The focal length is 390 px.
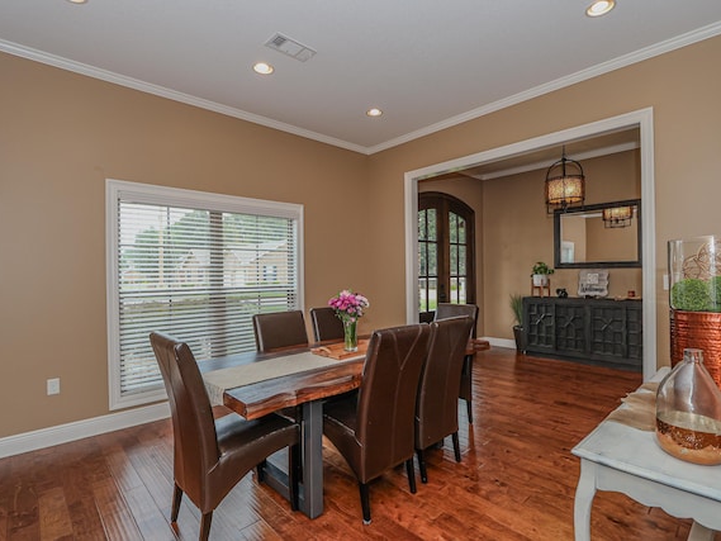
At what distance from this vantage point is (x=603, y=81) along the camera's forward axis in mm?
3060

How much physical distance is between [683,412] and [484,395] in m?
3.10

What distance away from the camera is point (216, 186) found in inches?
152

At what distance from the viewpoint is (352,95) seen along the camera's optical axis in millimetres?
3612

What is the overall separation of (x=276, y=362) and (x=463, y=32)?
8.36ft

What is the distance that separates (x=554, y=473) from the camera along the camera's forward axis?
7.80ft

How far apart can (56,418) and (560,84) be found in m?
4.90

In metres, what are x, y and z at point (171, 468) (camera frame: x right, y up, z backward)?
(-1.25, -1.31, -2.62)

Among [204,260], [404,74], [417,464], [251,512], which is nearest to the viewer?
[251,512]

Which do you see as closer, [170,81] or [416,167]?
[170,81]

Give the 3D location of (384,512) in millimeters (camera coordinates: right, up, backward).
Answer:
(131, -1281, -2045)

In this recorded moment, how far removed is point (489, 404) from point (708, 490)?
2941mm

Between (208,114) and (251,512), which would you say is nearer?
(251,512)

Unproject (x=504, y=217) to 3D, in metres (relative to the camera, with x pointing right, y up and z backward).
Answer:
(2.49, 0.92, -6.54)

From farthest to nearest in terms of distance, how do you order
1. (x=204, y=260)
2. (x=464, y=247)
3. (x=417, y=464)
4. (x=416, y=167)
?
(x=464, y=247) → (x=416, y=167) → (x=204, y=260) → (x=417, y=464)

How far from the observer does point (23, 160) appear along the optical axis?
9.65ft

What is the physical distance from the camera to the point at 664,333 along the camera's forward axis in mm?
2767

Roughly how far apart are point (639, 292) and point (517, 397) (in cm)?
265

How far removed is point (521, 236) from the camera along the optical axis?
6.31 m

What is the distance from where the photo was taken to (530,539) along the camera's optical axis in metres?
1.81

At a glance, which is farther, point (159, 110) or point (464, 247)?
point (464, 247)

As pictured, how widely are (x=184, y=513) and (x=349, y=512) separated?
88cm

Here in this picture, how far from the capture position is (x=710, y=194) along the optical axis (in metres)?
2.57
